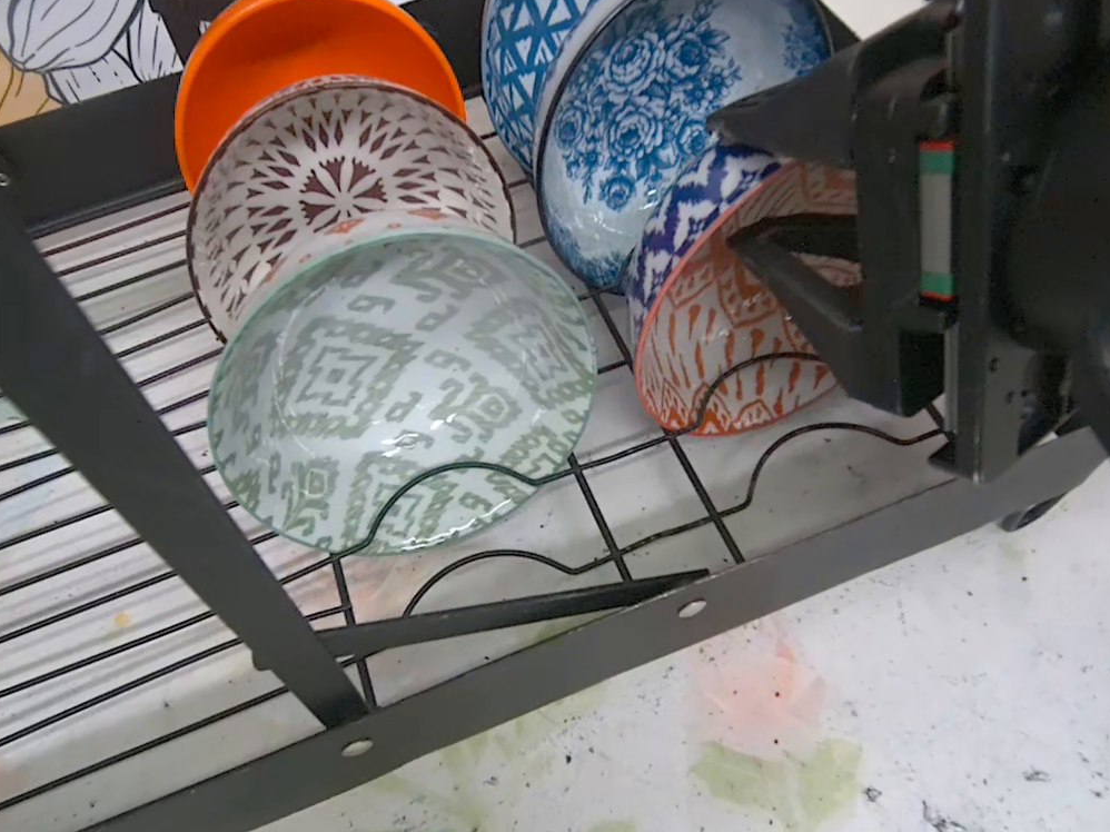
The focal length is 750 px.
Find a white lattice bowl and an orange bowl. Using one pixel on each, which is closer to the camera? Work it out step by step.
White lattice bowl: pixel (345, 147), depth ≈ 26.6 cm
Orange bowl: pixel (300, 31), depth ≈ 29.8 cm
Comparison: 26.6 < 29.8
Answer: white lattice bowl
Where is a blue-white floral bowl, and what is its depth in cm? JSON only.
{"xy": [701, 31], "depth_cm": 28.6}
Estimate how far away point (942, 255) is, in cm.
15.3
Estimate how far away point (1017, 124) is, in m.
0.14
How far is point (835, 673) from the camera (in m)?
0.25
